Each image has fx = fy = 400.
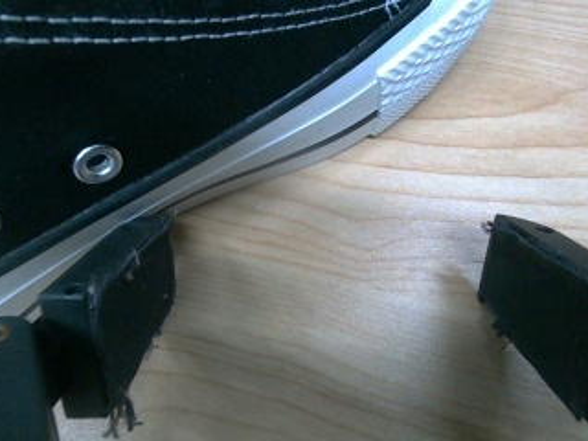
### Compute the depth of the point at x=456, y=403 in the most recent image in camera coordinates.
9.6 centimeters or so.

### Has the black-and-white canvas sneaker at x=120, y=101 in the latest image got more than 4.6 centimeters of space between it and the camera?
yes

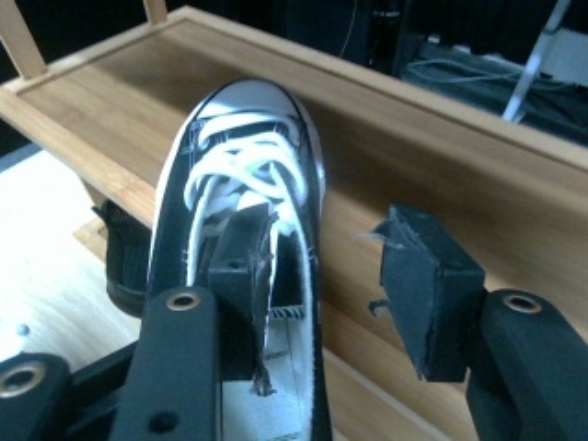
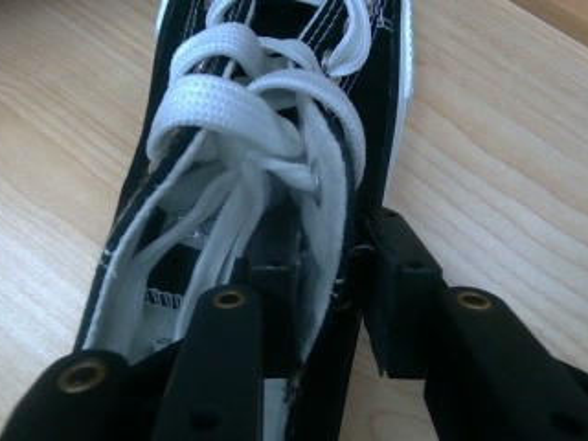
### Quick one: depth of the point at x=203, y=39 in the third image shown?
The depth is 9.1 centimeters.

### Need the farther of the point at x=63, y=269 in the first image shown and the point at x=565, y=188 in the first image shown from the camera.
The point at x=565, y=188 in the first image shown.

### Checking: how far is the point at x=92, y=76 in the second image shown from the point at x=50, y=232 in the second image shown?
Close to 22.0 centimeters.

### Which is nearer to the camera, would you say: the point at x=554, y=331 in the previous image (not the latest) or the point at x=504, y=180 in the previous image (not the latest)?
The point at x=554, y=331 in the previous image (not the latest) is the nearer one.

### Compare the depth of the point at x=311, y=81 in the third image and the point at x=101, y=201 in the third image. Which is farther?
The point at x=101, y=201 in the third image is deeper.

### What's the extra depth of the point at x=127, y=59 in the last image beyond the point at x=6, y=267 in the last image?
2.2 centimeters.

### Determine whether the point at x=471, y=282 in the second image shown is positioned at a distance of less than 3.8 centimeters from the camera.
no

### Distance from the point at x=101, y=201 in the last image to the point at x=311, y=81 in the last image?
Somewhere around 9.9 centimeters.

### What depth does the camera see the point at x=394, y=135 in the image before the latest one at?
29.2 centimeters.

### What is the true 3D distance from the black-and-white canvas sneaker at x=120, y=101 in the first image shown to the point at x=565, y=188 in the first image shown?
~12.3 centimeters

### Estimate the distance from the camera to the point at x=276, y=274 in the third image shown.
7.7 centimeters, roughly.

